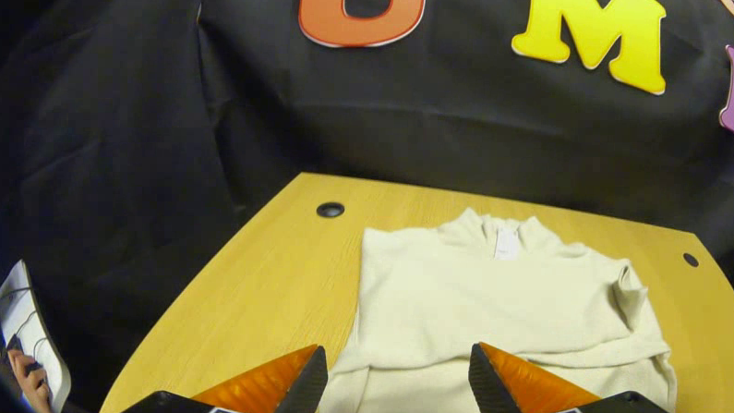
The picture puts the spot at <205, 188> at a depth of 0.753 metres.
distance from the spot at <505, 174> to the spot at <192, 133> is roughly 0.771 metres
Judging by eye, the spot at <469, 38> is 0.423 metres from the camera.
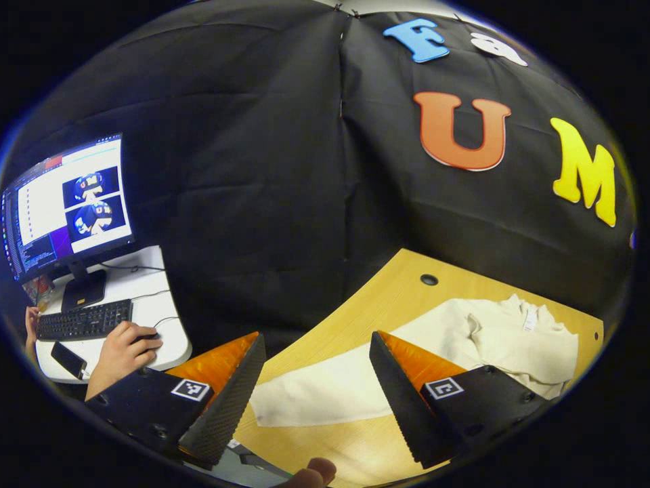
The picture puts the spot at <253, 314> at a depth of 0.865 metres.
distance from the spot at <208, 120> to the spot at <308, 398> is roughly 0.766 metres
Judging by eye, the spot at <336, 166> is 0.726 metres from the camera.
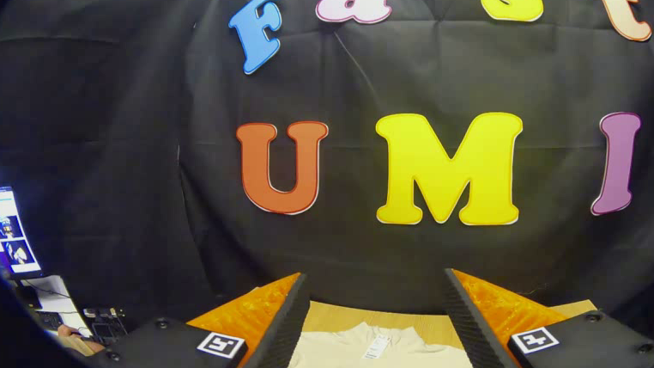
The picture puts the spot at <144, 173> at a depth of 0.763 metres.
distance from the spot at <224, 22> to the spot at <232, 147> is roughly 0.527 metres
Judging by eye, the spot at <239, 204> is 0.867 metres from the camera.
